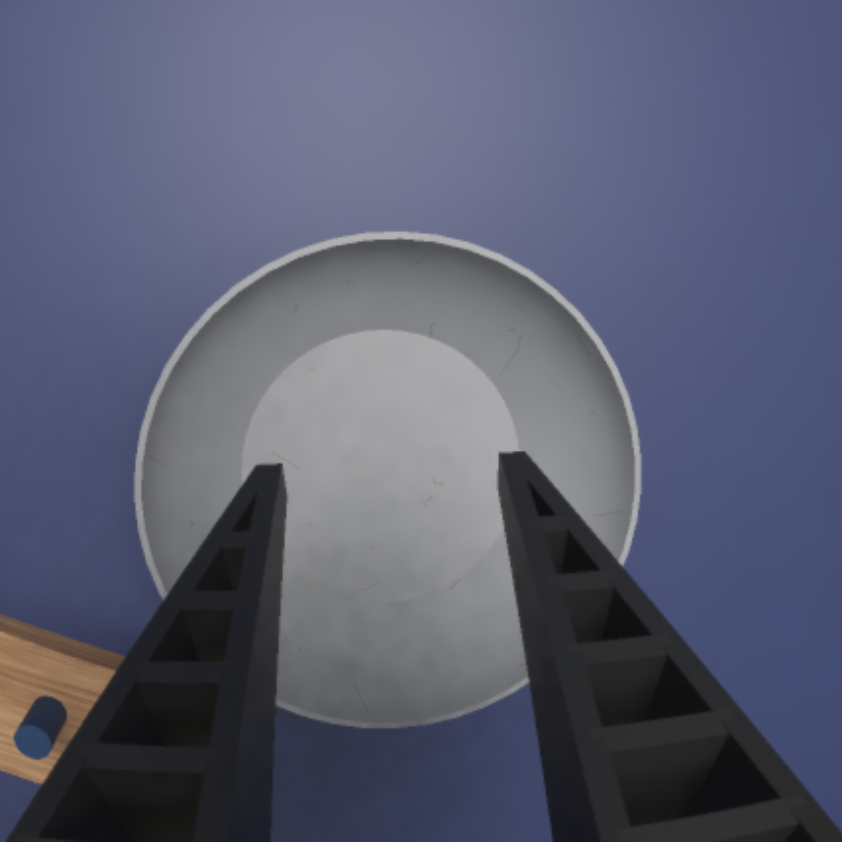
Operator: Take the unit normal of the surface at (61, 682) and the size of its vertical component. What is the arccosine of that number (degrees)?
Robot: 0
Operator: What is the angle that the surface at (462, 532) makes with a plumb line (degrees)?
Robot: 90
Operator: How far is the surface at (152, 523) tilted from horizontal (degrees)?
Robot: 68
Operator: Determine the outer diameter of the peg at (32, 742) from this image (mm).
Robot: 10
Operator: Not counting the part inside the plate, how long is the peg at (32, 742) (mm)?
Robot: 16
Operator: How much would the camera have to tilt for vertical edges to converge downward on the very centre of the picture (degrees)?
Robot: 12
